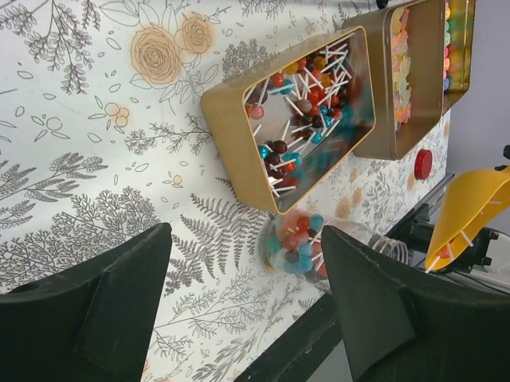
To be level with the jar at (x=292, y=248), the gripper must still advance 2.9 inches.
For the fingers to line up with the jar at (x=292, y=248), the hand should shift 1.8 inches right.
